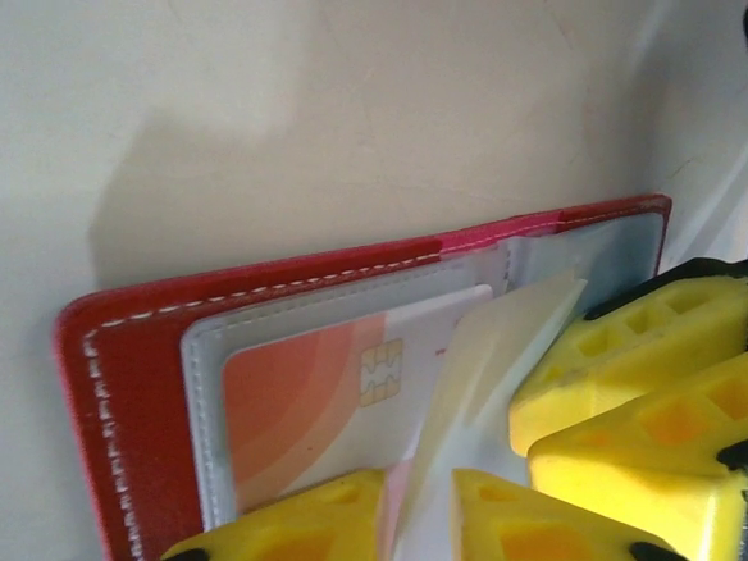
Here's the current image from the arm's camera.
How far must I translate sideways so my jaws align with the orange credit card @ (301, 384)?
0.02 metres left
